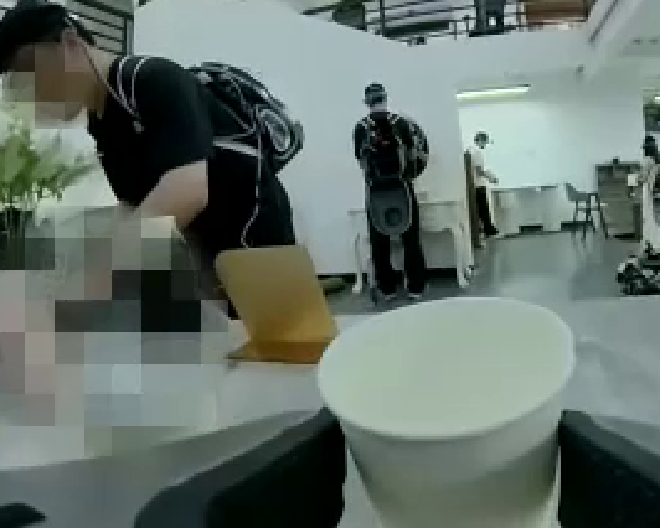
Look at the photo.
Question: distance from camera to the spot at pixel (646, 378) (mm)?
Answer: 206

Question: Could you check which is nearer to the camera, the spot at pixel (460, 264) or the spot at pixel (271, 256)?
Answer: spot at pixel (271, 256)

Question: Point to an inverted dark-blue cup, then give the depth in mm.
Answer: not in frame

